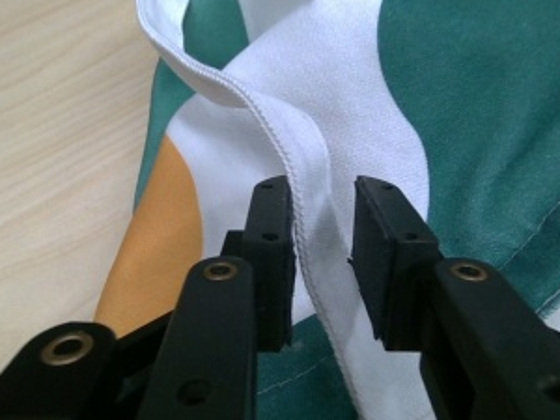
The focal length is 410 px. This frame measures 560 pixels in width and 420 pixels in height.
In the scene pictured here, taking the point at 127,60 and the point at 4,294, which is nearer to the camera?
the point at 4,294

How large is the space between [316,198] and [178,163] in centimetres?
8.5

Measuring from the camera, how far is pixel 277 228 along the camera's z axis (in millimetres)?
88

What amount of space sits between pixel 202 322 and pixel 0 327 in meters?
0.18

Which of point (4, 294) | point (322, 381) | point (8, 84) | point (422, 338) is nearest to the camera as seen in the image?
point (422, 338)

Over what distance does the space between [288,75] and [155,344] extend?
6.08 inches

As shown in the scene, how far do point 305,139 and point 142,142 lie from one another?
0.13 m

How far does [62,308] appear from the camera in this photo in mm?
200

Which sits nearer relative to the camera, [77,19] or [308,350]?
[308,350]

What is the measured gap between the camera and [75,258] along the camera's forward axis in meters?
0.21

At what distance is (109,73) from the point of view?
0.25 metres

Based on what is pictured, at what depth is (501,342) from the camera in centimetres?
5.7

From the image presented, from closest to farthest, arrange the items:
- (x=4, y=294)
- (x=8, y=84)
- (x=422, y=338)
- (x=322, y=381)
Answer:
(x=422, y=338) → (x=322, y=381) → (x=4, y=294) → (x=8, y=84)

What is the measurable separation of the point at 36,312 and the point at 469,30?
258mm

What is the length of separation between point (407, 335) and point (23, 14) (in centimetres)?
29.7

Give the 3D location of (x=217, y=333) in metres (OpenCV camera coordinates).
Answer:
(-0.009, 0.018, 0.061)

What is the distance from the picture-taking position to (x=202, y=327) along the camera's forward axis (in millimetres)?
62

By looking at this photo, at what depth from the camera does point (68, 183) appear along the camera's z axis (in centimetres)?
22.2

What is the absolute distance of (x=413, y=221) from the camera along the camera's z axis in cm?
9.0

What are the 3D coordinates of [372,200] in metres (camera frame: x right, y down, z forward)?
(0.023, -0.002, 0.101)

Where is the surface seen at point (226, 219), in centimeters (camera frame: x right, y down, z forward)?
(-2.3, 0.4, 17.7)

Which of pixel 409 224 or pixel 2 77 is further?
pixel 2 77

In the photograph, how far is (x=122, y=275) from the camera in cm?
17.4
